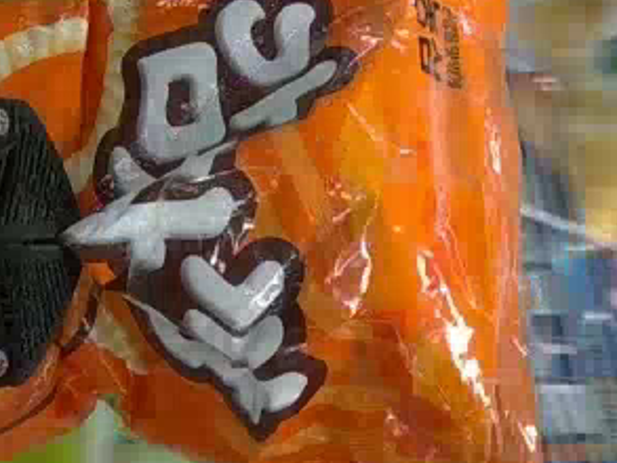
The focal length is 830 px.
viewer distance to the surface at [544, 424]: 41 centimeters
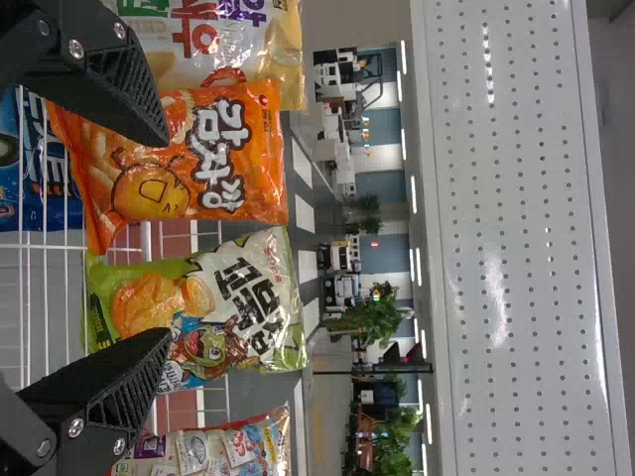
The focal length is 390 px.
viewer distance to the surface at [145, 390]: 14 centimeters
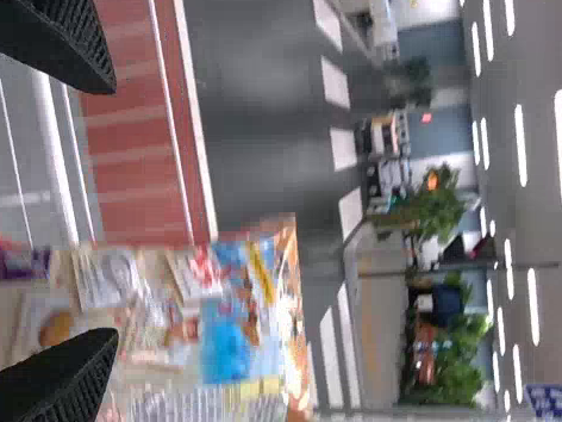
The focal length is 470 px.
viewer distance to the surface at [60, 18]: 13 centimeters
